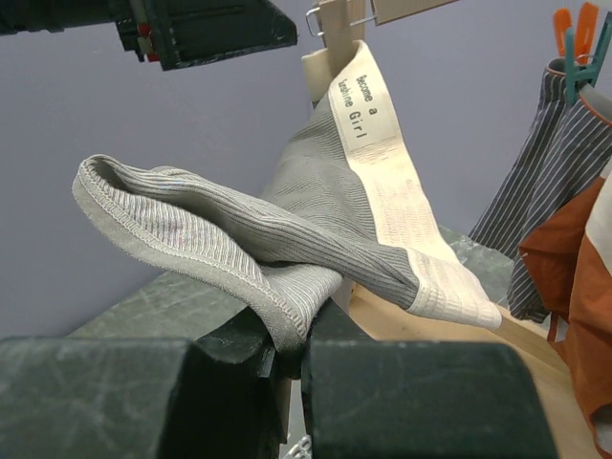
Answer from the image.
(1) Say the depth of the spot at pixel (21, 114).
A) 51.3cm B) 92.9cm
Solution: A
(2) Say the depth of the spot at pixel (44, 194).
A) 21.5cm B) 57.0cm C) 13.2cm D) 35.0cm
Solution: B
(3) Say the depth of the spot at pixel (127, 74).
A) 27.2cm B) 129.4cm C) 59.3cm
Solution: C
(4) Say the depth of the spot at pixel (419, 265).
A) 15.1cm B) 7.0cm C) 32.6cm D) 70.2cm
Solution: A
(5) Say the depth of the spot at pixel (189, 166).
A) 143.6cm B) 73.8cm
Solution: B
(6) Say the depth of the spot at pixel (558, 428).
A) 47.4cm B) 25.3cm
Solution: A
